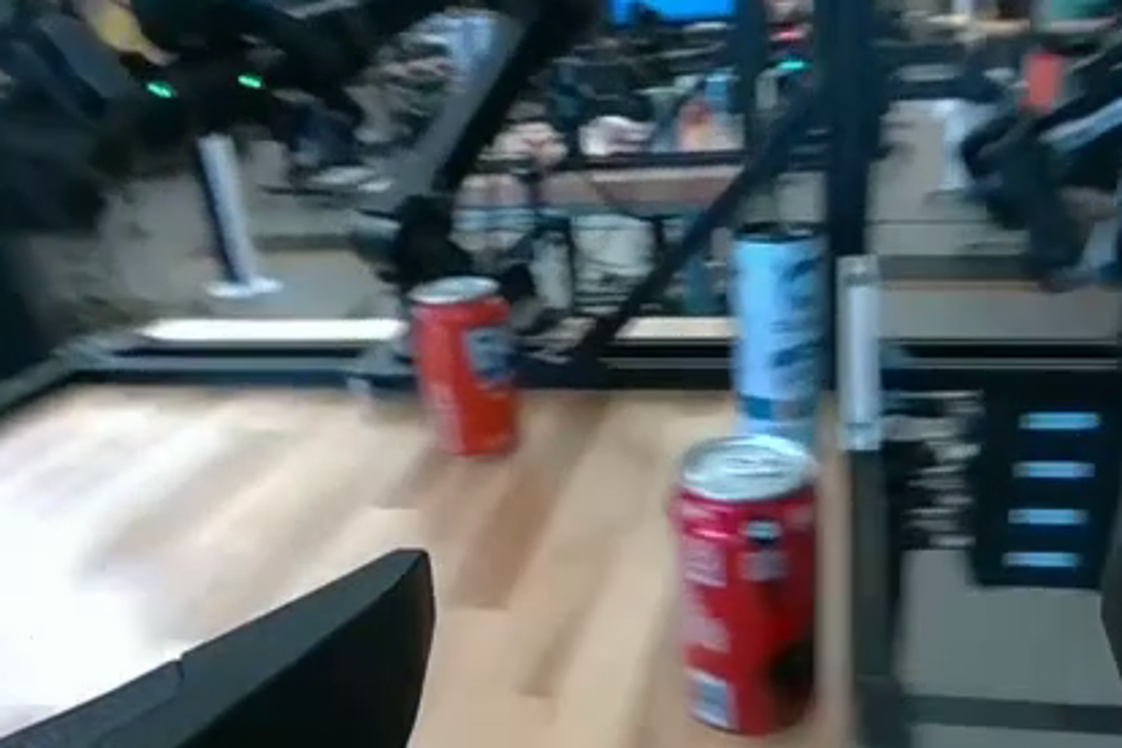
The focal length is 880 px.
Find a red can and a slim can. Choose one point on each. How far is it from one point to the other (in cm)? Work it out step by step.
Red can: at (746, 478), depth ≈ 34.9 cm
Slim can: at (776, 247), depth ≈ 55.3 cm
Difference across the image ≈ 14.0 cm
Depth difference = 55.3 - 34.9 = 20.4 cm
Total distance = √(difference across the image² + depth difference²) = √(14.0² + 20.4²) = 24.7 cm
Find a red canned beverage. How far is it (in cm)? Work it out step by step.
Location: (462, 334)
Edges: (459, 277), (469, 453)
Size in the image = √((469 - 459)² + (453 - 277)²) = 176 px
True size ≈ 12.7 cm
Depth = focal length · true size / size in the image = 880 · 12.7 / 176 = 63.5 cm
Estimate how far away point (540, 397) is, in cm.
74.9
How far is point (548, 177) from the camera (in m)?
1.831
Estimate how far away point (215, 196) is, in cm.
409.5
